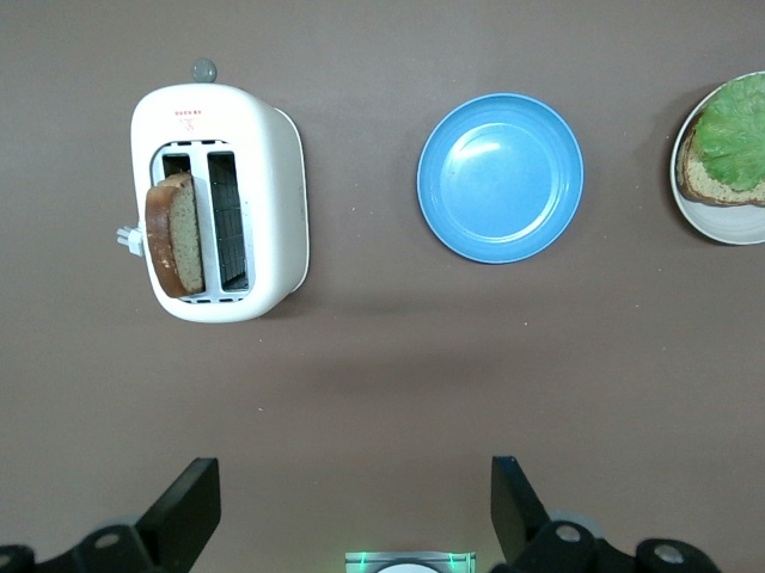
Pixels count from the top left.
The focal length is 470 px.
1. The length of the bread slice at (171, 203) is what in centimeters? Roughly is fine.
10
2. Kindly provide the distance between the toaster at (210, 131) and the bread slice at (171, 203). [centimeters] Roughly is fine.
8
